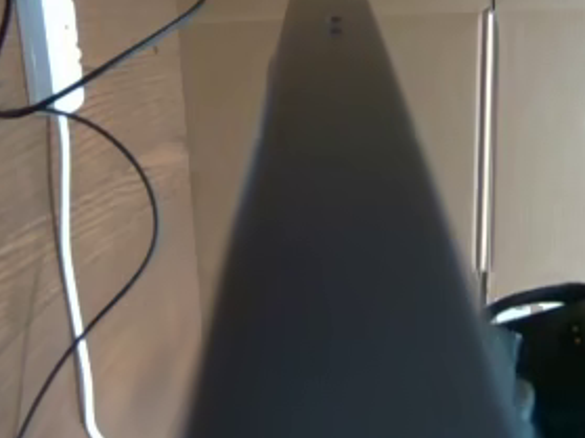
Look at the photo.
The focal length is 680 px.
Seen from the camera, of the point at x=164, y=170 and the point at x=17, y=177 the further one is the point at x=164, y=170.
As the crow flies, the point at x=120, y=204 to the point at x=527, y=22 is 0.603 meters.
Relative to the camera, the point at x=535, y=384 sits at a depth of 0.231 meters.
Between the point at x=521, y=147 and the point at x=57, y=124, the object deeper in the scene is the point at x=521, y=147.
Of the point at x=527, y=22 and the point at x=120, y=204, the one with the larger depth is the point at x=527, y=22.
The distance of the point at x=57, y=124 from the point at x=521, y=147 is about 0.661 meters.
